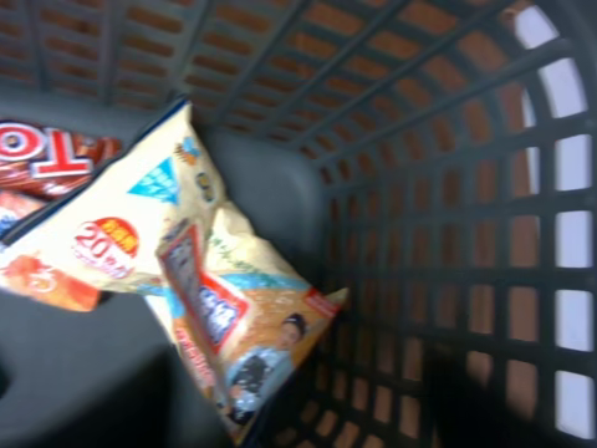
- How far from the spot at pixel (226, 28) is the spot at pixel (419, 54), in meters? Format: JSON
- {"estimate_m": 0.095}
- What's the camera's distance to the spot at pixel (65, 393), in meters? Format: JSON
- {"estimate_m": 0.255}
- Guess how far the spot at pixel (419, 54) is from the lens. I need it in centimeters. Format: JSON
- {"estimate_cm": 20.0}
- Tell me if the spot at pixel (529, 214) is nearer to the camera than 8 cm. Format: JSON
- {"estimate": false}
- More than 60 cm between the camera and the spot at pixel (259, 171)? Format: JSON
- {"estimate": false}
